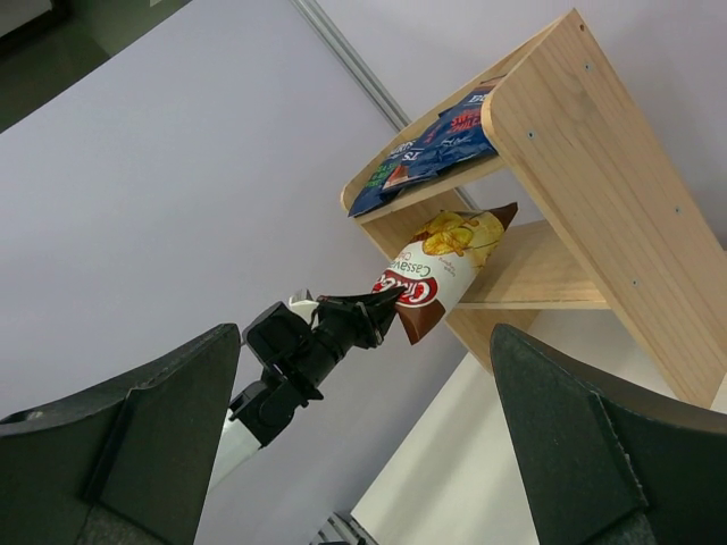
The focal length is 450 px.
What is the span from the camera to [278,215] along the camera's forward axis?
90.9 cm

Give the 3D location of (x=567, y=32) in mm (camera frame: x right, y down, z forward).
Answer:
(219, -269, 482)

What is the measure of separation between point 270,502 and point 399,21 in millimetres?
968

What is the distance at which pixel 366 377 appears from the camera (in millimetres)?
973

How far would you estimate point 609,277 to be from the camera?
489mm

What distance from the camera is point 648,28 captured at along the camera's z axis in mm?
581

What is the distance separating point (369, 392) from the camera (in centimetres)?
97.6

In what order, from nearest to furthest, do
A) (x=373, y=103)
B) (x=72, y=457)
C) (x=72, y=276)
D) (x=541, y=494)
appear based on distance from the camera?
(x=72, y=457) < (x=541, y=494) < (x=72, y=276) < (x=373, y=103)

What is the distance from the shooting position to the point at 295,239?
922 millimetres

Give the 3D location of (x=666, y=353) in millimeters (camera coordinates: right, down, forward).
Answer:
(355, 91, 524)

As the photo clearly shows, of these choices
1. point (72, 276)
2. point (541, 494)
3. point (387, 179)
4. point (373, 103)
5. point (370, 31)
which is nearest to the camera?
point (541, 494)

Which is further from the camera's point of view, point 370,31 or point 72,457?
point 370,31

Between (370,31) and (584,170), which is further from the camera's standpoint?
(370,31)

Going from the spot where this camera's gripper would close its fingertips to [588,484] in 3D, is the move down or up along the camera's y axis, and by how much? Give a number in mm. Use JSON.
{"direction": "down", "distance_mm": 21}

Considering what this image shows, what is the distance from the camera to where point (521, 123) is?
446 millimetres

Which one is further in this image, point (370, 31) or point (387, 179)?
point (370, 31)

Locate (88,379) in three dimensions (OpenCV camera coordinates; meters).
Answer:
(-0.480, 0.176, 0.754)

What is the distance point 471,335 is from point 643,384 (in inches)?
12.20

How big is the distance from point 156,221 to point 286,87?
0.386 meters

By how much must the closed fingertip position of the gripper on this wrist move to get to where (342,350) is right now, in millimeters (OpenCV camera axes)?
(-33, 81, 465)

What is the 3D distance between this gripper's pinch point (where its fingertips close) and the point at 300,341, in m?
0.437

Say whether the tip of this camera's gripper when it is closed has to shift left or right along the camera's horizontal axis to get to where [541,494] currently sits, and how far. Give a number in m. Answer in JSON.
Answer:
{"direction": "right", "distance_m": 0.045}

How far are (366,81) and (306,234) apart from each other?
37.4 cm

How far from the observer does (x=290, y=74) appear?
0.935m

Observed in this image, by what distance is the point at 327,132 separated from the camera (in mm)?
963

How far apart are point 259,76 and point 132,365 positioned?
613 mm

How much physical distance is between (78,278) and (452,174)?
65.1 cm
